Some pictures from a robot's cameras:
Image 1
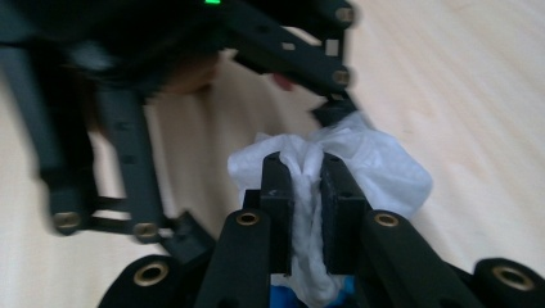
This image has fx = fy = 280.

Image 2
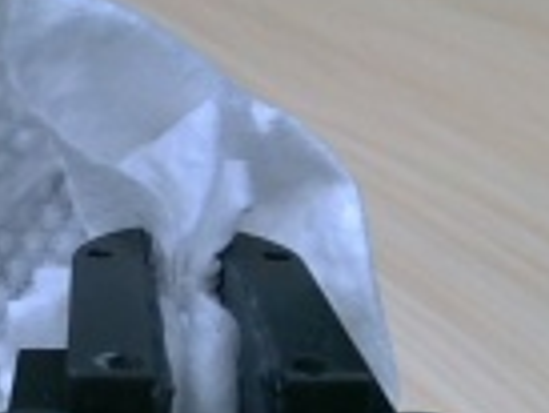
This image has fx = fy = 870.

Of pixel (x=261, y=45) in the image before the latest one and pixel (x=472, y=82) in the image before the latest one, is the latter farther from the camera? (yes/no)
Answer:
yes
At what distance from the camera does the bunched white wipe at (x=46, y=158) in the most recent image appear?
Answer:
Around 12 cm.
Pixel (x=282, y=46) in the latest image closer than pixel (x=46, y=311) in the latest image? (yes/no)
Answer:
no
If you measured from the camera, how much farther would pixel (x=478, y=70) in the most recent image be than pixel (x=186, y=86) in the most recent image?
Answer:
29 cm, approximately.
